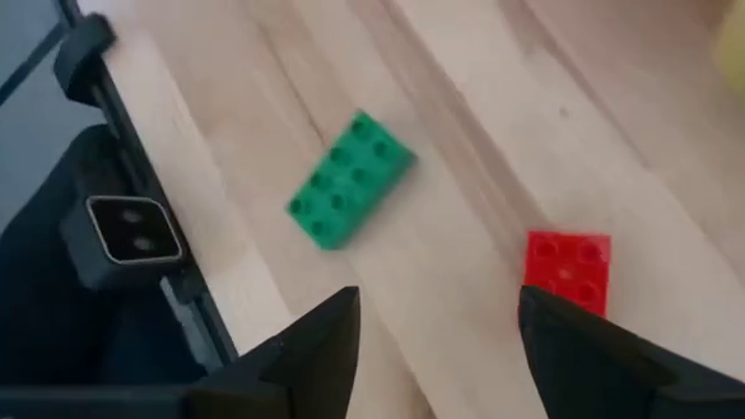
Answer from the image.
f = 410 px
(1) If the arm reached for the image centre instead of the red block located at (567, 256), which way would it need to shift to reach the red block located at (567, 256), left or right?
a) left
b) right
Solution: b
(2) If the wrist camera were aimed at the small green block located at (363, 166), which way should it pan to aim at the red block located at (567, 256), right or left?
a) left
b) right
Solution: b
